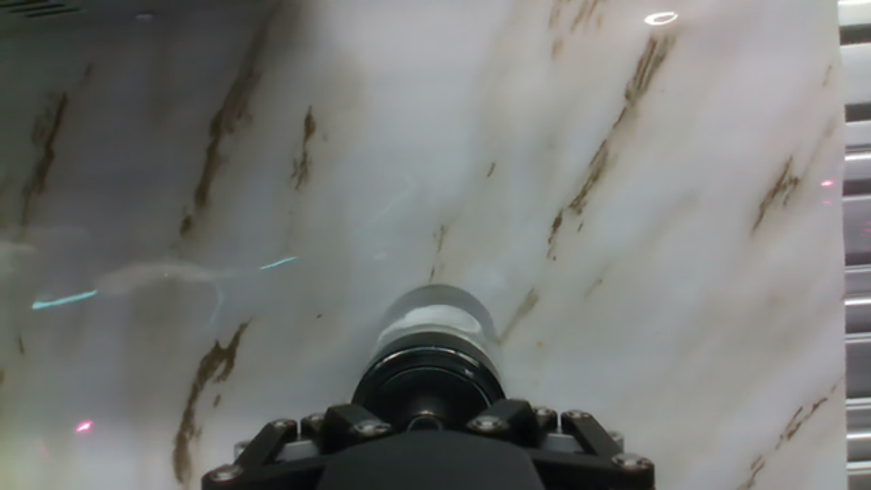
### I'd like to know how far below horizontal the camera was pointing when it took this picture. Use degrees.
80°.

